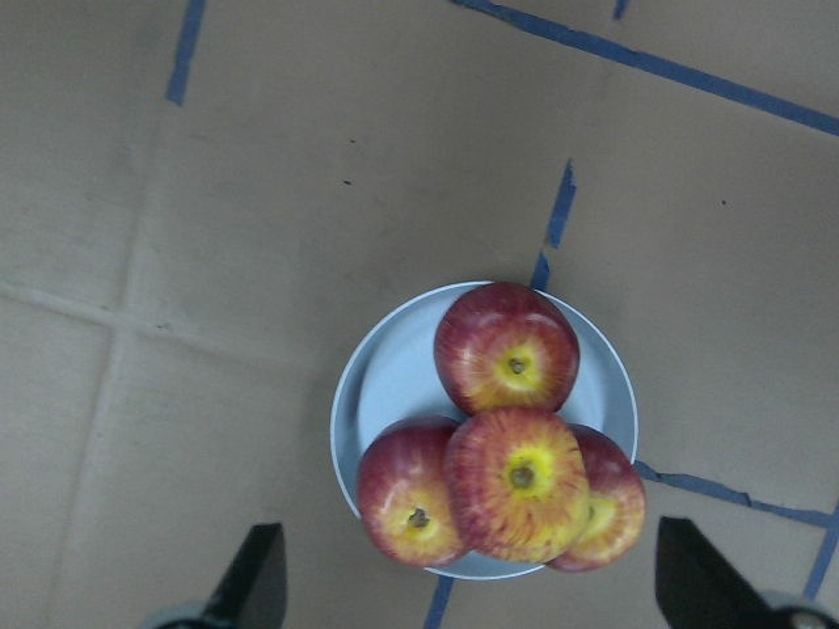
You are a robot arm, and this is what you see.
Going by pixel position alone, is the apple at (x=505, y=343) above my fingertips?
Yes.
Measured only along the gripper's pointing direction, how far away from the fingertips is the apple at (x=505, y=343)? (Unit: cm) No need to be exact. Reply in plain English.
Ignoring sideways offset, the apple at (x=505, y=343) is ahead of the fingertips along the tool axis by 15 cm.
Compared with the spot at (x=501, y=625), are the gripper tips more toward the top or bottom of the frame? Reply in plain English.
The gripper tips are nearer the top of the frame than the spot at (x=501, y=625).
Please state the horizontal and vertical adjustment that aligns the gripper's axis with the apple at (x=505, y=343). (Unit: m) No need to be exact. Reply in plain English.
The in-plane displacement from the gripper axis to the apple at (x=505, y=343) amounts to 0.03 m right and 0.03 m up.
